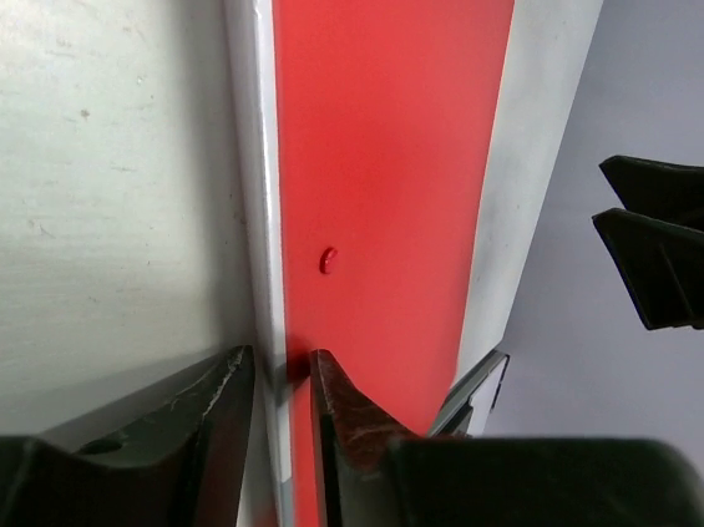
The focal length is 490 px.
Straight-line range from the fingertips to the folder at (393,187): 9 centimeters.
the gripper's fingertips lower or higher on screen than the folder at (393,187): Lower.
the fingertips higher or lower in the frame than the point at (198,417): Higher.
